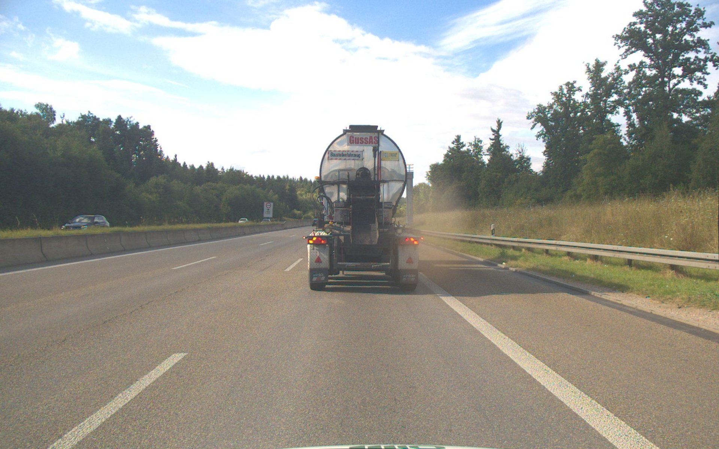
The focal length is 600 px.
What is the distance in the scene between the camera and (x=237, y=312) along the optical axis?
33.2 ft

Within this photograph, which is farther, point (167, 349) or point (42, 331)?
point (42, 331)

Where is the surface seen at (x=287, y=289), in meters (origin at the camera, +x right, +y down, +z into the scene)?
(-1.71, 1.43, 13.21)

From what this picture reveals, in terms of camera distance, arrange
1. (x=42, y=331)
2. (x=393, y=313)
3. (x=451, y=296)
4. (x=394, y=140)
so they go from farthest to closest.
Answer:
1. (x=394, y=140)
2. (x=451, y=296)
3. (x=393, y=313)
4. (x=42, y=331)

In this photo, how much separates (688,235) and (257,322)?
1449cm

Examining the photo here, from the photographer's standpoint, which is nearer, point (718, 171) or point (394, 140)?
point (394, 140)

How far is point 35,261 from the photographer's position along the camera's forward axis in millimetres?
19644

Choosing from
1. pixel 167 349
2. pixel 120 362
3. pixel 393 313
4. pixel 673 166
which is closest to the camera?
pixel 120 362

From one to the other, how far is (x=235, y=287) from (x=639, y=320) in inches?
335

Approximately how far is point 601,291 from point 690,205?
38.8 feet

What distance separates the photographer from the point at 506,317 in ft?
32.4

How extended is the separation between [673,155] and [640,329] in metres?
67.2

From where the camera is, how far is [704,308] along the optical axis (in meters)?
10.9

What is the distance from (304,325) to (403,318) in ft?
5.36

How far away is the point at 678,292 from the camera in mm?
12145

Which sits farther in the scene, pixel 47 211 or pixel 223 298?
pixel 47 211

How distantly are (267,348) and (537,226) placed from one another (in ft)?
92.9

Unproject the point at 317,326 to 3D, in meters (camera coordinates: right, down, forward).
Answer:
(-0.70, 1.48, 8.82)

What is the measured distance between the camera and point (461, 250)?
98.8ft

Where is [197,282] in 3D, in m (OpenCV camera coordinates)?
(-4.11, 1.44, 14.83)

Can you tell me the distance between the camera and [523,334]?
8.38m

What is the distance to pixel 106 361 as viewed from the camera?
656 cm

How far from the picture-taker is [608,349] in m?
7.40
